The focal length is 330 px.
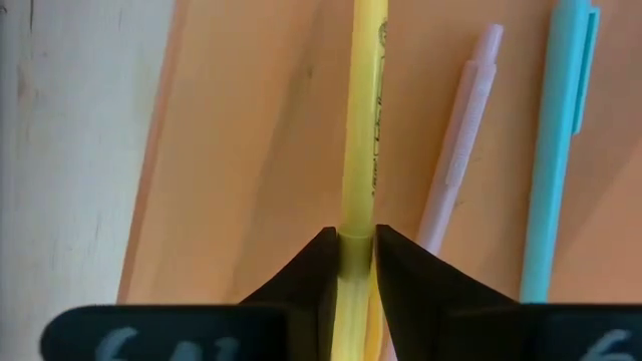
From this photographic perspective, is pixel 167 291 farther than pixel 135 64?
Yes

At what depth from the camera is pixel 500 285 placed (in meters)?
0.128

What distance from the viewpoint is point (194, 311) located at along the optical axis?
0.115ft

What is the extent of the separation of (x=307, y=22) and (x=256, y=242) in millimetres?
82

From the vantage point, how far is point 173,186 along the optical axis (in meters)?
0.120

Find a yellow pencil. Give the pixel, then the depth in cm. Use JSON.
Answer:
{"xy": [363, 120], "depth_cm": 9.4}

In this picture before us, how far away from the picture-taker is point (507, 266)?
125 millimetres

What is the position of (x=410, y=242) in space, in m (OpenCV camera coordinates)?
(0.024, 0.016, 0.090)

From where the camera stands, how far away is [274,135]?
11.5 centimetres

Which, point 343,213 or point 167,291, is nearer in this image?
point 343,213

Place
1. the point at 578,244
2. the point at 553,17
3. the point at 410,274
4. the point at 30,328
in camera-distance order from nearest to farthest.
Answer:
the point at 410,274, the point at 553,17, the point at 578,244, the point at 30,328

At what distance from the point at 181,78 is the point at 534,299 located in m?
0.151

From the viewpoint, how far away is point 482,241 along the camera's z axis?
123mm

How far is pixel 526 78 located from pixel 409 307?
83 mm

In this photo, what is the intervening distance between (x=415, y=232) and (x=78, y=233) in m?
0.134

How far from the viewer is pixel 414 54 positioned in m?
0.104

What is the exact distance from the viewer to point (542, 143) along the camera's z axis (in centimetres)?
10.7

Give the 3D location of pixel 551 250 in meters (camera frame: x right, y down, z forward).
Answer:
(0.082, 0.024, 0.116)
